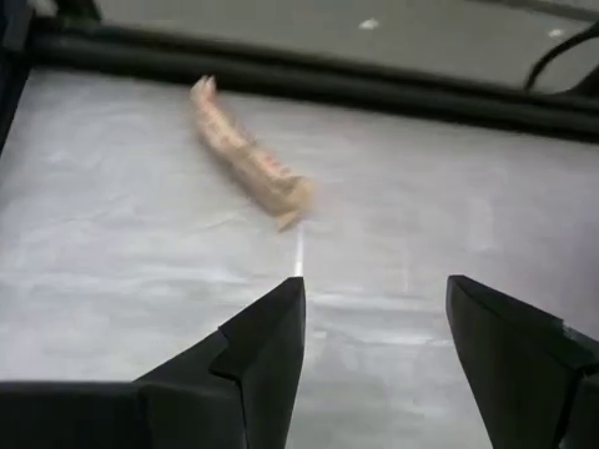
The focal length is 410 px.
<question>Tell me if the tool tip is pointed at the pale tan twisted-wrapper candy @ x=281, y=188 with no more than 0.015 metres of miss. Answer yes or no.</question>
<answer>No.</answer>
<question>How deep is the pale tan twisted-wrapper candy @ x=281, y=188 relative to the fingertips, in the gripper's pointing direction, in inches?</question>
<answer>Around 3.6 inches.</answer>
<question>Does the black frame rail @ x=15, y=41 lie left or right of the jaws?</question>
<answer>Left.</answer>
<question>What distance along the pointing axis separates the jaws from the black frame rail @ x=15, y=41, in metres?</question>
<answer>Around 0.107 metres.</answer>
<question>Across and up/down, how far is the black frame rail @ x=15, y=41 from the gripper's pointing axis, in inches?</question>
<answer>6.3 inches to the left, then 2.9 inches up.</answer>
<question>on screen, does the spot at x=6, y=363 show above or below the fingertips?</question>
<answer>Below.</answer>
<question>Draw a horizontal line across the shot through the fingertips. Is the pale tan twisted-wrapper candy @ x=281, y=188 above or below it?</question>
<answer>Above.</answer>
